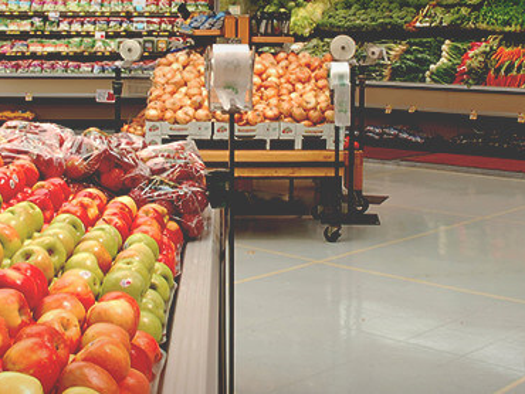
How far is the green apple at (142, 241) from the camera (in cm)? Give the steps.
Edge pixels: (124, 241), (160, 251)
True size ~ 12.0 cm
Size in the image = sqrt((160 - 124)**2 + (251 - 241)**2) = 37 px
Focal length ~ 920 px
Depth = focal length * true size / size in the image = 920 * 12.0 / 37 = 298.4 cm
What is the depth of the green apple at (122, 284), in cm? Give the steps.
Edge pixels: (103, 279), (148, 288)
True size ~ 12.2 cm
Size in the image = sqrt((148 - 103)**2 + (288 - 279)**2) = 46 px
Depth = focal length * true size / size in the image = 920 * 12.2 / 46 = 244.0 cm
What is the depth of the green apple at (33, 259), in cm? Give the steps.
Edge pixels: (13, 255), (56, 272)
True size ~ 12.5 cm
Size in the image = sqrt((56 - 13)**2 + (272 - 255)**2) = 46 px
Depth = focal length * true size / size in the image = 920 * 12.5 / 46 = 250.0 cm
